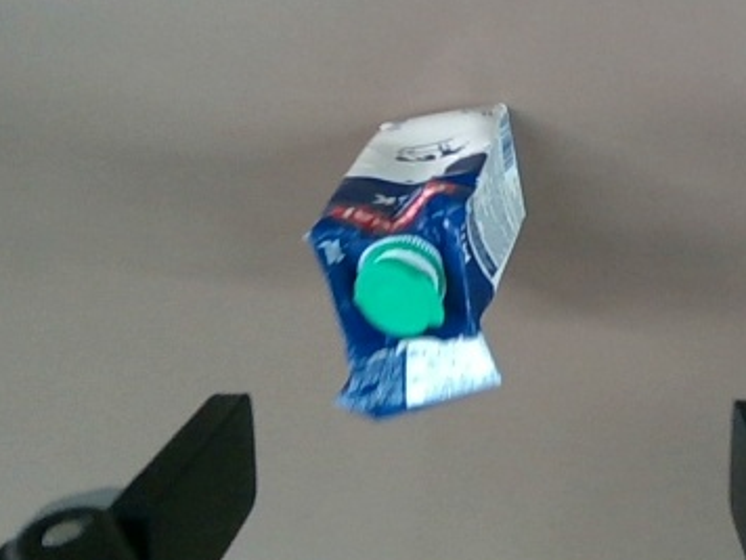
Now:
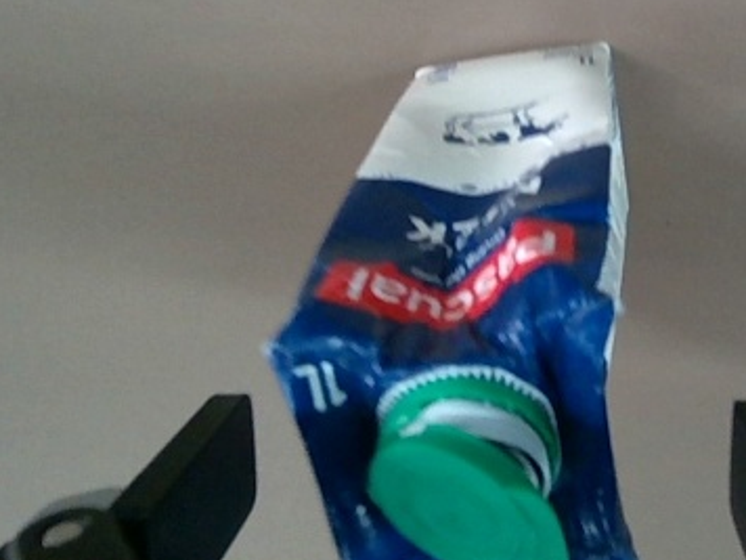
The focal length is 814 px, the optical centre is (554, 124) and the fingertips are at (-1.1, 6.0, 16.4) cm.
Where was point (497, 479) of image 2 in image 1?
[412, 279]
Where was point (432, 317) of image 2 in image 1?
[385, 227]
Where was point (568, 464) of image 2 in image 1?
[450, 292]
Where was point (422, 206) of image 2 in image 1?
[382, 189]
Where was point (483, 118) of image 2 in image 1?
[420, 148]
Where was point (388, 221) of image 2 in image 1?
[363, 195]
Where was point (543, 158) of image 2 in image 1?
[450, 163]
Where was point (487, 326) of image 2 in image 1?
[410, 227]
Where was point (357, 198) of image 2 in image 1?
[346, 185]
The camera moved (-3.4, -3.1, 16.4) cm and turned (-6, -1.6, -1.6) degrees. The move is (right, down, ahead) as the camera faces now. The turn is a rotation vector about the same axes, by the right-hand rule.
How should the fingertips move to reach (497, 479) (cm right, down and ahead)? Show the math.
Same point in image 1: (412, 279)
Lens distortion: small
With the camera's turn undone = (412, 279) rotated by (6, 1.6, 1.6) degrees = (434, 188)
Parallax in y = 188 - 479 = -291 px
Pixels from centre = 188 - 124 = 64 px
Depth = (focal length * move down - pixels from centre * move ahead) / parallax = (814 * (-3.1) - 64 * 16.4) / (-291) = (-2523.4 - 1049.6) / (-291) = -3573 / (-291) = 12.3 cm
Right of the camera = (x - centre x) * depth / focal length = (497 - 554) * 12.3 / 814 = -0.9 cm
Down from the camera = (y - centre y) * depth / focal length = (479 - 124) * 12.3 / 814 = 5.4 cm
From the fingertips = (right, down, depth) - fingertips = (-0.9, 5.4, 12.3) - (-1.1, 6.0, 16.4) = (0.2, -0.6, -4.1) cm
Between the fingers? maybe
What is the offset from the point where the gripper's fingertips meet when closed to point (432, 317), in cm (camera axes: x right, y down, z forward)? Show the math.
Same point in image 1: (385, 227)
Lens distortion: small
With the camera's turn undone = (385, 227) rotated by (6, 1.6, 1.6) degrees = (408, 137)
Parallax in y = 137 - 317 = -180 px
Pixels from centre = 137 - 124 = 13 px
Depth = (focal length * move down - pixels from centre * move ahead) / parallax = (814 * (-3.1) - 13 * 16.4) / (-180) = (-2523.4 - 213.2) / (-180) = -2736.6 / (-180) = 15.2 cm
Right of the camera = (x - centre x) * depth / focal length = (432 - 554) * 15.2 / 814 = -2.3 cm
Down from the camera = (y - centre y) * depth / focal length = (317 - 124) * 15.2 / 814 = 3.6 cm
From the fingertips = (right, down, depth) - fingertips = (-2.3, 3.6, 15.2) - (-1.1, 6.0, 16.4) = (-1.2, -2.4, -1.2) cm
Between the fingers? no
